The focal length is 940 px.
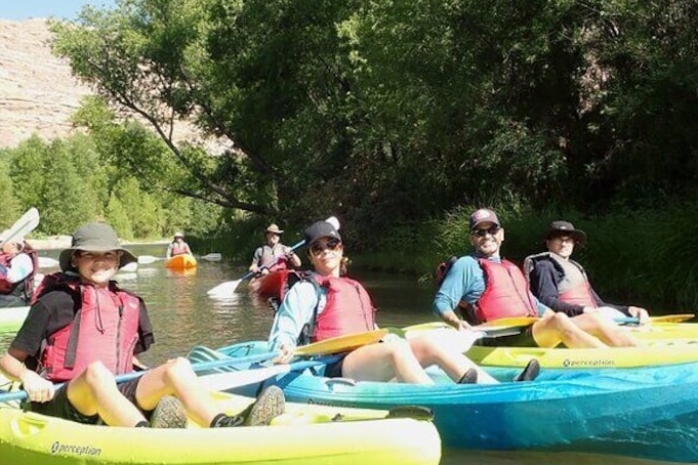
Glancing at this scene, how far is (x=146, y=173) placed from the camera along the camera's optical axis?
2980 cm

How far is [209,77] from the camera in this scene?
2499cm

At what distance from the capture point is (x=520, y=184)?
14.0 meters

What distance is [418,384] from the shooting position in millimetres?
4515

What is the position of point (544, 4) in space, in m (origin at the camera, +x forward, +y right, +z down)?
(13.11, 2.75, -3.20)

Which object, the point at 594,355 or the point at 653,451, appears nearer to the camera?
the point at 653,451

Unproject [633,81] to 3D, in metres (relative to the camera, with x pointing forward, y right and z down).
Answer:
(12.06, 3.69, -1.96)

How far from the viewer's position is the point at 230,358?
515 centimetres

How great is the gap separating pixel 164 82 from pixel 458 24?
47.9 ft

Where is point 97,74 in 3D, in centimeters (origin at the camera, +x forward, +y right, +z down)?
(2724, -723, -456)

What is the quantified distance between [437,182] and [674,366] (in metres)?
12.9

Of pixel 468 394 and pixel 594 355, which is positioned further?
pixel 594 355

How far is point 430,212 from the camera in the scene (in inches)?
706

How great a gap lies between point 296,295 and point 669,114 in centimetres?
778

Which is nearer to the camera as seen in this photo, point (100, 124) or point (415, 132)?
point (415, 132)

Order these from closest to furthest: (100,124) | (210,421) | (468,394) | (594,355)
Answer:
(210,421) → (468,394) → (594,355) → (100,124)

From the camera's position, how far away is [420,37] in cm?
1495

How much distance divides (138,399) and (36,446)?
0.47 meters

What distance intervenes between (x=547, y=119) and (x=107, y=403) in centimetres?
1096

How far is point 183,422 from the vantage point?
3620mm

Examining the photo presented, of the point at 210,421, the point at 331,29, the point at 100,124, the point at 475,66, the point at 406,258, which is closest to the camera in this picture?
the point at 210,421

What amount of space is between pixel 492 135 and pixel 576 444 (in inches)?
388

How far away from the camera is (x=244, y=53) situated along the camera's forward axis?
23262mm
